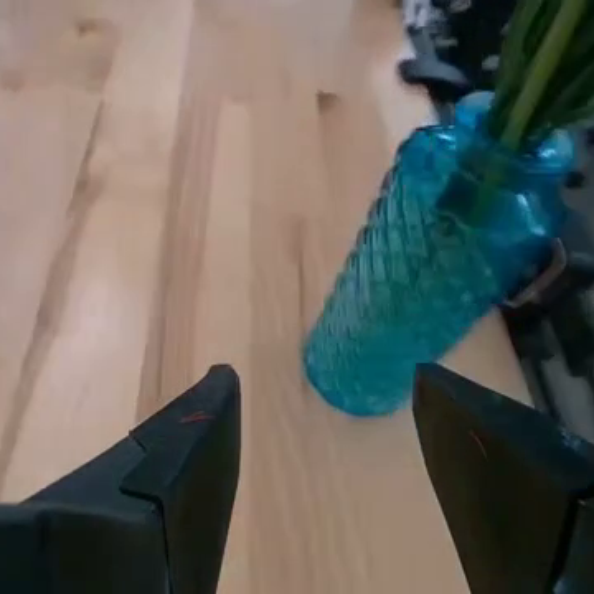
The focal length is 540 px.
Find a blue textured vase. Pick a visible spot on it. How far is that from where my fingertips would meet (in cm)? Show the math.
Where the fingertips would meet: pixel (324, 396), depth ≈ 11.0 cm
Blue textured vase: pixel (466, 213), depth ≈ 15.9 cm
Forward = object depth - fingertip depth = 15.9 - 11.0 = 4.9 cm
Right of the fingertips ≈ 4.7 cm
Down from the fingertips ≈ -4.6 cm
Total distance = √(forward² + right² + down²) = √(4.9² + 4.7² + (-4.6)²) = 8.2 cm
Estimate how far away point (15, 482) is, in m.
0.20
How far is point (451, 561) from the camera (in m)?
0.21
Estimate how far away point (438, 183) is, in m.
0.16
